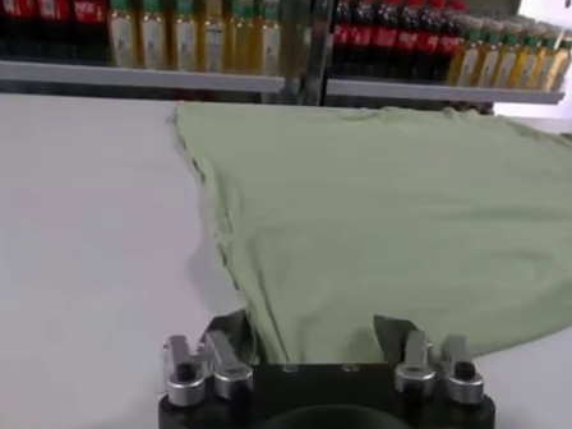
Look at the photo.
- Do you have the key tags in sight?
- No
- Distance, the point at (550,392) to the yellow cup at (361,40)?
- No yellow cup in this image
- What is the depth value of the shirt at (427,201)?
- ~409 mm
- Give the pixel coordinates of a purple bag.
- Not in this picture
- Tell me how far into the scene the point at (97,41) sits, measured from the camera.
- ~995 mm
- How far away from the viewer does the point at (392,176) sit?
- ~451 mm
